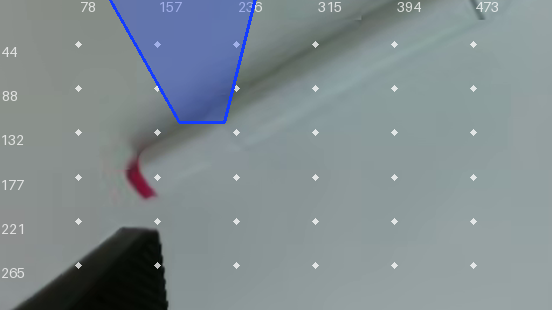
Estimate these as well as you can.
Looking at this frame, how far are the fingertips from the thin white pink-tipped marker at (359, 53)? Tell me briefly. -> The thin white pink-tipped marker at (359, 53) is 11.5 cm away.
